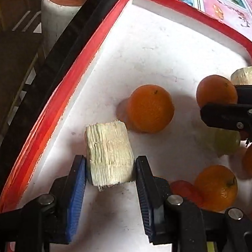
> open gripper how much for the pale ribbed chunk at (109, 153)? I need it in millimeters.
Best guess: 26 millimeters.
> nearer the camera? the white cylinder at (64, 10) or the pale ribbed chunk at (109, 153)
The pale ribbed chunk is closer to the camera.
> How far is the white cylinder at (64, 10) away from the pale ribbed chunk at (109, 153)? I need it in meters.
About 0.623 meters.
